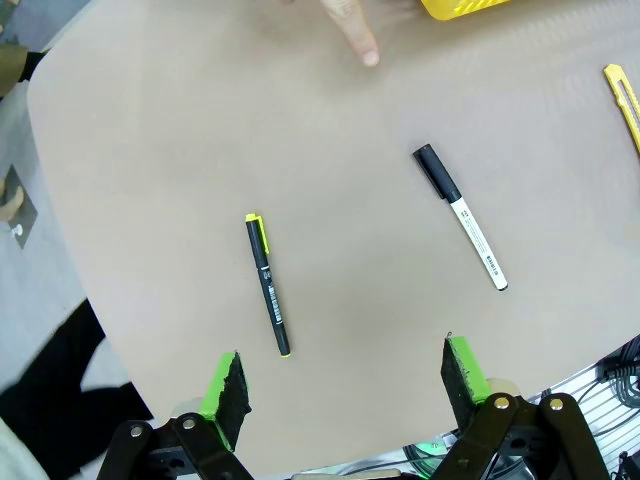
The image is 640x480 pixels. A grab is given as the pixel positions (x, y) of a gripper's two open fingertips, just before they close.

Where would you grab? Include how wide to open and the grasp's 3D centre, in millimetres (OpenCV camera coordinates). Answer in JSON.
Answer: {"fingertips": [[412, 194], [466, 159]], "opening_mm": 54, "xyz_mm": [98, -53, 278]}

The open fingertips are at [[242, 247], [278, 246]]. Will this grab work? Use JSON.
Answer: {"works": true}

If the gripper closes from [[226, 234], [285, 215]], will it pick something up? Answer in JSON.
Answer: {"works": false, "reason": "slips"}

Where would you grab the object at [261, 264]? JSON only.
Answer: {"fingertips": [[253, 289], [286, 285]]}

